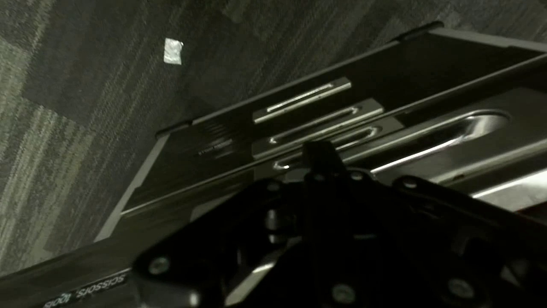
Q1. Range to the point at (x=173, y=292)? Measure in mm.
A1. 77

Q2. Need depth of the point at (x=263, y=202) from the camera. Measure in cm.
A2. 11

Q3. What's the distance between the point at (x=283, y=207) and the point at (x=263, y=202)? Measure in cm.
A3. 1

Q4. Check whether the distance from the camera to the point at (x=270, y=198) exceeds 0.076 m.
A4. Yes.

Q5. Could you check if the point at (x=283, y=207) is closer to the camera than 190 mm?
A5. Yes.

